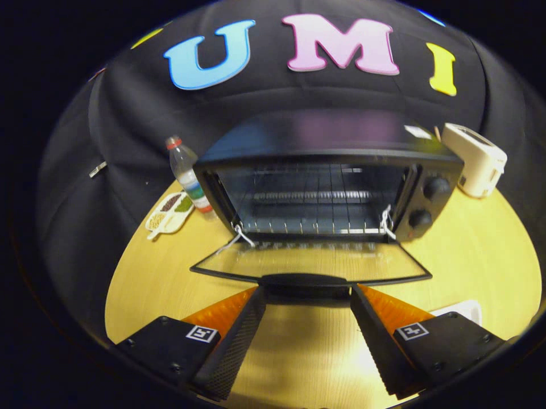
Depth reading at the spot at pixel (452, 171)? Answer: 13.9 cm.
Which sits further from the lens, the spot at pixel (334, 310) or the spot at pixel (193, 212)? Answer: The spot at pixel (193, 212).
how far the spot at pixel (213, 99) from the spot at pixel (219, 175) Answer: 42.9 cm.
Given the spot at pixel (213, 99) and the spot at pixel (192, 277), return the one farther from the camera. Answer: The spot at pixel (213, 99).
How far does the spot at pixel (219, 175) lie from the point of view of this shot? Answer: 24.3 cm.
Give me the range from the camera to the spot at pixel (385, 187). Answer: 25.9 cm.
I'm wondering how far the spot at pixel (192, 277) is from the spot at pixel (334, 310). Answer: 25.8 cm.
